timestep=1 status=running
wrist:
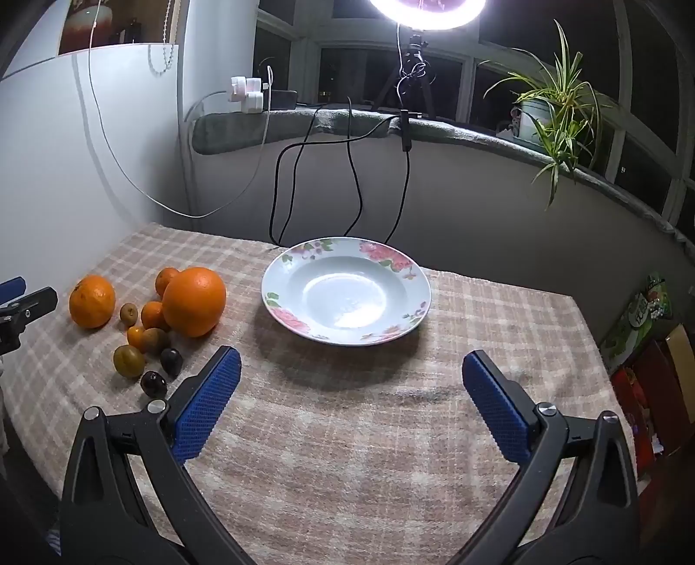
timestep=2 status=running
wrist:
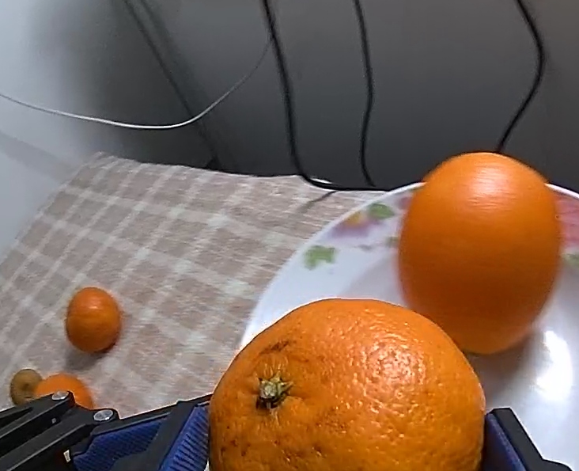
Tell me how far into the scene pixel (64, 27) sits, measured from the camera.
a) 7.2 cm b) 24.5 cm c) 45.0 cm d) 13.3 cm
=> c) 45.0 cm
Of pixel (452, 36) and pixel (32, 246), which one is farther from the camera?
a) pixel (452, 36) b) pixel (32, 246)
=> b) pixel (32, 246)
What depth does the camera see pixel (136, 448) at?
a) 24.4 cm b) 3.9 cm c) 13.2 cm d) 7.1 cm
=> c) 13.2 cm
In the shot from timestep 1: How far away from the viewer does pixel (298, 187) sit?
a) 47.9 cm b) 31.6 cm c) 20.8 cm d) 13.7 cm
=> a) 47.9 cm
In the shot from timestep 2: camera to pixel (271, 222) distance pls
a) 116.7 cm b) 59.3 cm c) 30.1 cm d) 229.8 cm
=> c) 30.1 cm
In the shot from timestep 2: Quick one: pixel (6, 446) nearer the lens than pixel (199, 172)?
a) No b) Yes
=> b) Yes
